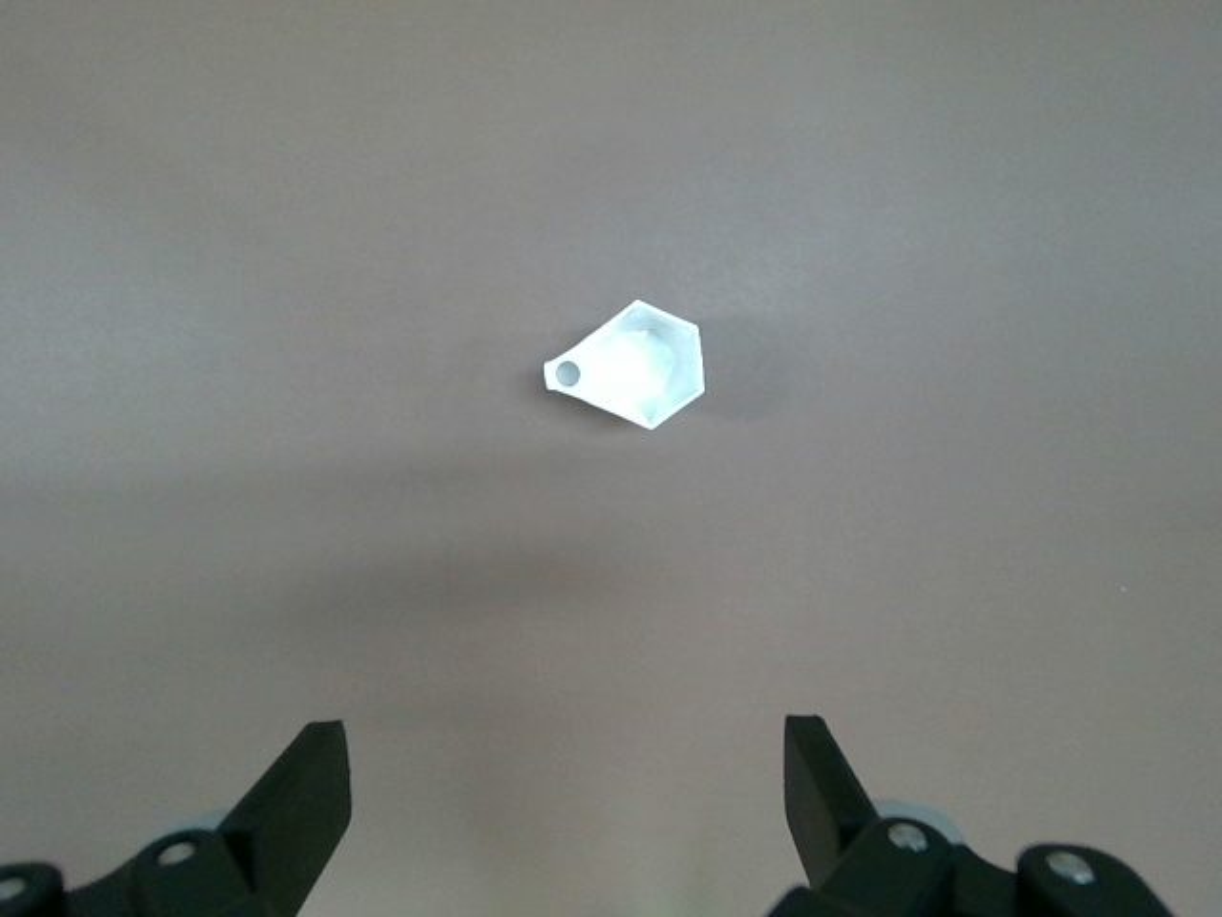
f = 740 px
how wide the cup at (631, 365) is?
10.2 centimeters
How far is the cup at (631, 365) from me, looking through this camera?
58.6 centimeters
